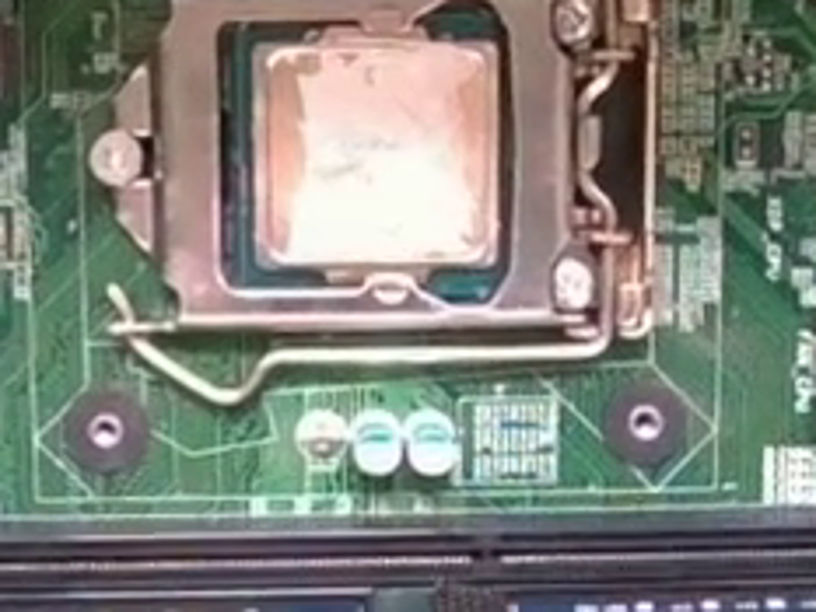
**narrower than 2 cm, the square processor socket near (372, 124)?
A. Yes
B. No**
B. No

